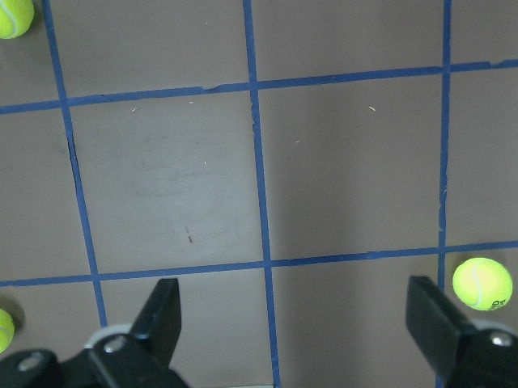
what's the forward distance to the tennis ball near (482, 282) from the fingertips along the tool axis About 29.2 centimeters.
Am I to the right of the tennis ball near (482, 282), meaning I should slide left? No
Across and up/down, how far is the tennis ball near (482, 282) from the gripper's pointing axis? Right: 25.1 centimeters; down: 13.4 centimeters.
